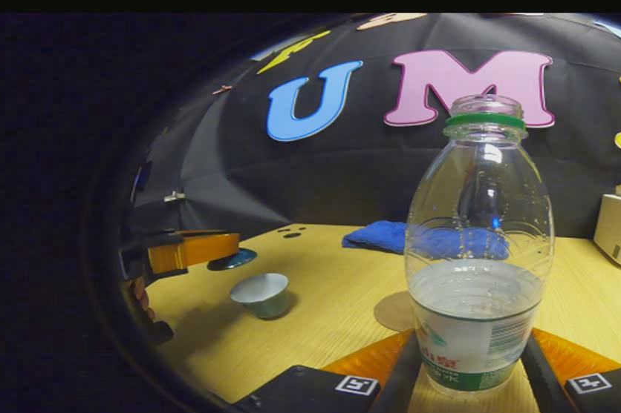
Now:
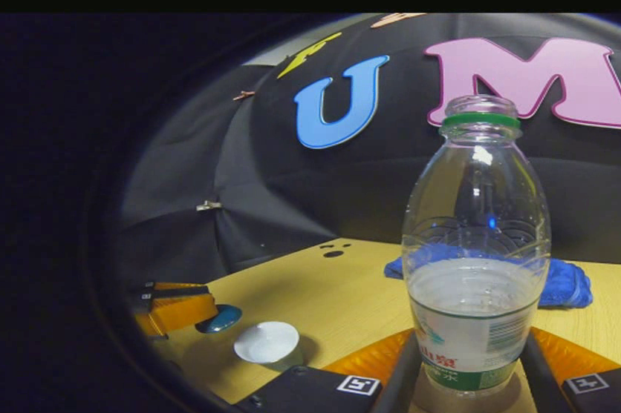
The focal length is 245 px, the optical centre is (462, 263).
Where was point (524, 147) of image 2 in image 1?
hidden
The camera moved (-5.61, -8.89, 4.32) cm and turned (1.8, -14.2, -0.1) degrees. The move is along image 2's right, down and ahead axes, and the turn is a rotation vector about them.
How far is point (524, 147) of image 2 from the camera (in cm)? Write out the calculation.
Match in image 1: hidden, so can't triangulate
Depth by eye ≈ 43.3 cm
